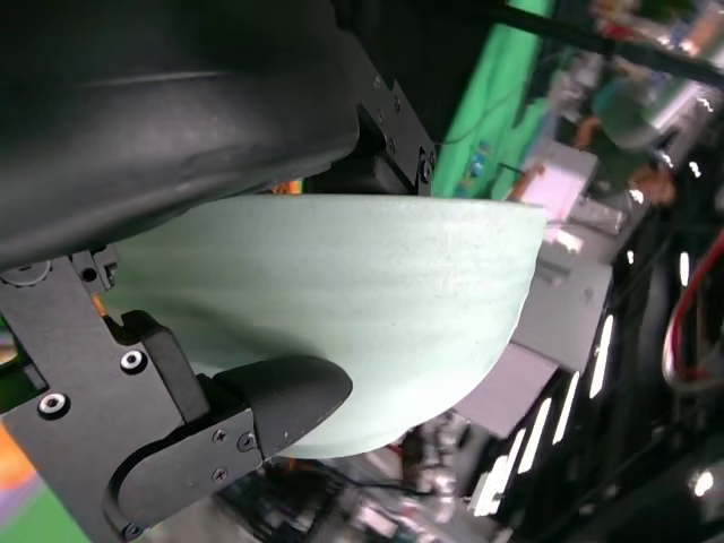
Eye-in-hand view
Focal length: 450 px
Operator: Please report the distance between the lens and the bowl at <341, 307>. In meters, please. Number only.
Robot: 0.094
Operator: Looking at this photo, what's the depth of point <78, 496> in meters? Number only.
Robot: 0.062
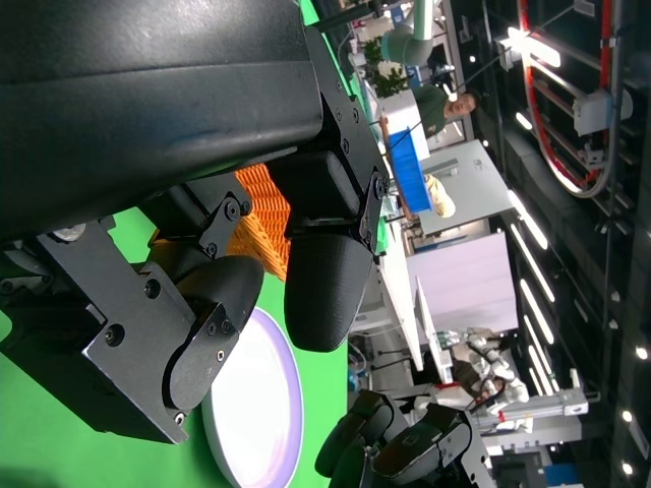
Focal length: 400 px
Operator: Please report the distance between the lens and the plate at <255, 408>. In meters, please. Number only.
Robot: 0.447
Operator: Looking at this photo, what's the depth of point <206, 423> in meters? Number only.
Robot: 0.359
